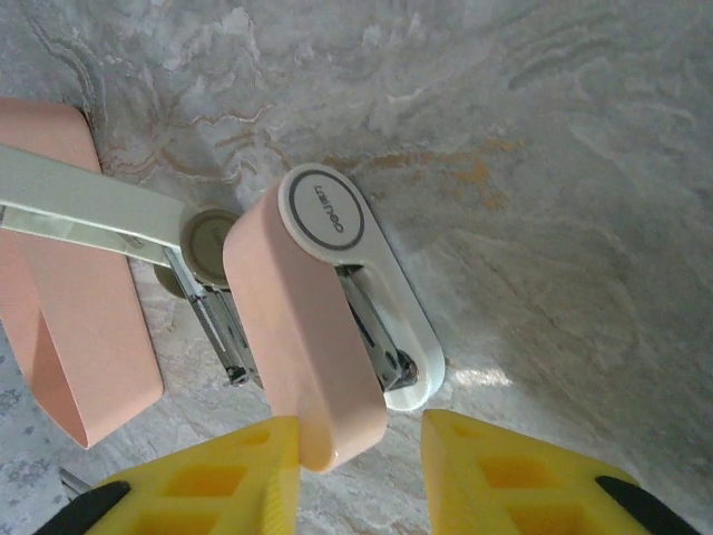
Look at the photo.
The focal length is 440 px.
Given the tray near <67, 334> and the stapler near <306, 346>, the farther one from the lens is the tray.
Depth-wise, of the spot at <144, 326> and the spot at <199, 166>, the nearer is the spot at <199, 166>.
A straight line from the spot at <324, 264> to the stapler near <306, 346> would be 2 cm long.
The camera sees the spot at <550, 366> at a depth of 9 cm.
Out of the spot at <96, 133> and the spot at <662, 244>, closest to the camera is the spot at <662, 244>.
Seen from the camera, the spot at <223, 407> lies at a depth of 21 cm.
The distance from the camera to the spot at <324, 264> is 10 cm.
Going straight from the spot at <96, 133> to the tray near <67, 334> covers 10 cm.
